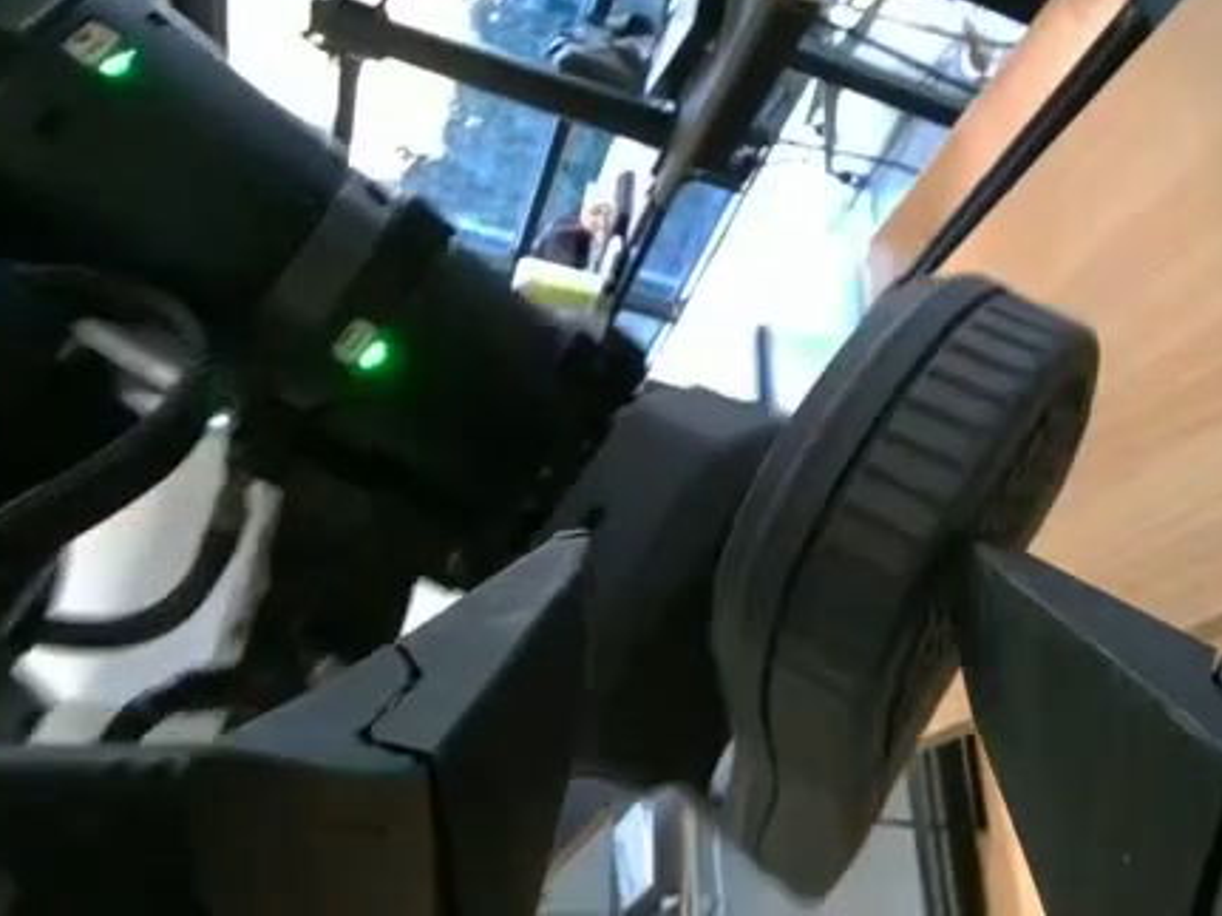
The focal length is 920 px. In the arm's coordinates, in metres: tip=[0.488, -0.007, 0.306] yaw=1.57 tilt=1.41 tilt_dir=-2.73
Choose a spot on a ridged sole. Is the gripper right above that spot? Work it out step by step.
Ridged sole: pixel (920, 509)
Going straight down, the gripper lands at: (887, 599)
Offset right in the image ≈ 0.009 m
Offset up in the image ≈ 0.008 m
Image right, in the arm's axes = (cos(yaw), sin(yaw)) = (cos(1.57), sin(1.57)) = (0.001, 1.000)
Image up, in the arm's axes = (-sin(yaw), cos(yaw)) = (-1.000, 0.001)
Move = offset right · image right + offset up · image up = 0.009 · (0.001, 1.000) + 0.008 · (-1.000, 0.001) = (-0.008, 0.009) m
Target = tip + move = (0.488, -0.007) + (-0.008, 0.009) = (0.480, 0.002) m
Distance to move = √((-0.008)² + 0.009²) = 0.012 m
Lined up (within 0.02 m)? 0.012 < 0.02, so yes
